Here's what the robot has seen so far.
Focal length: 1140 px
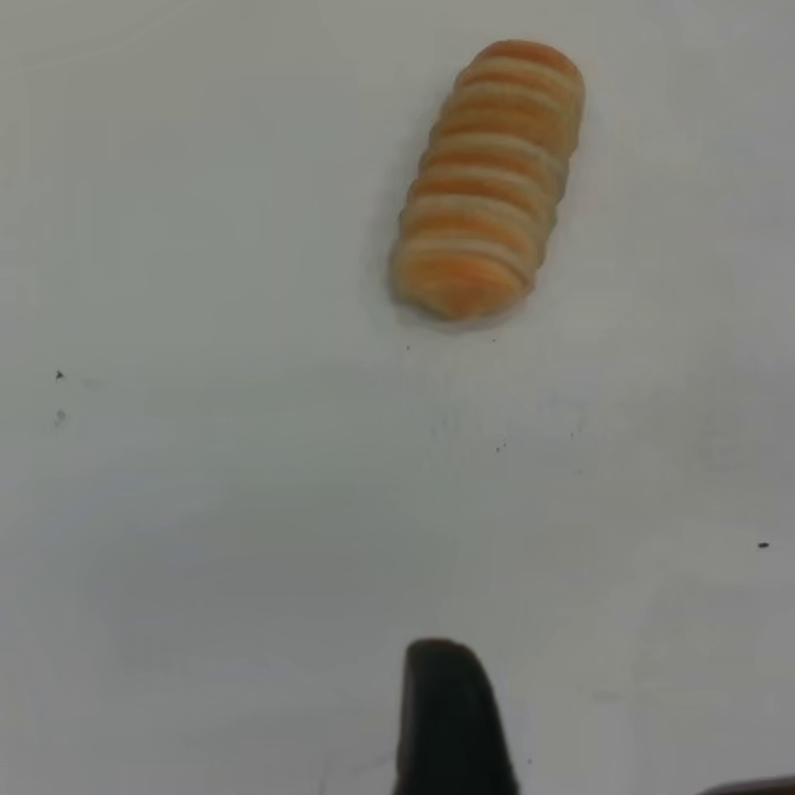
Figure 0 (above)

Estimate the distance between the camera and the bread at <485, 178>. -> 493 mm
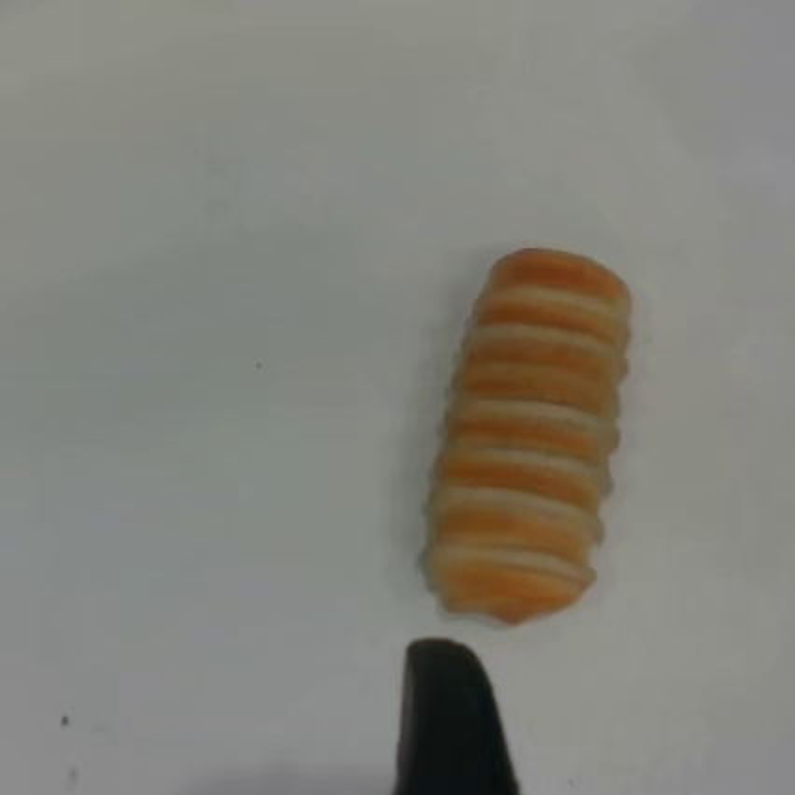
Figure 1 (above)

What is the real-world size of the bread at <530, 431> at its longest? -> 147 mm
